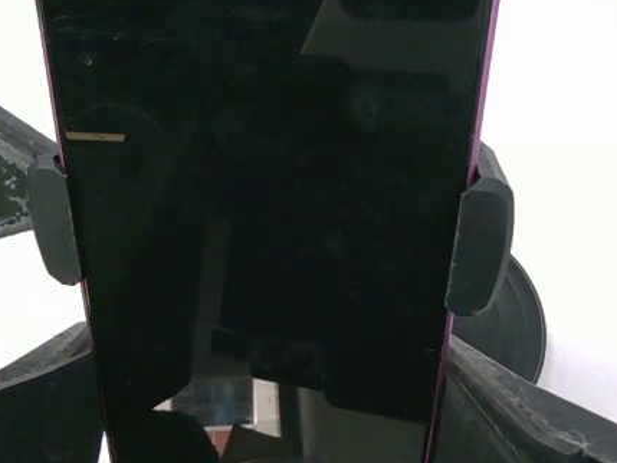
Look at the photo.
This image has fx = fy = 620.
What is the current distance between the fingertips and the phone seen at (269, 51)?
0.075 meters.

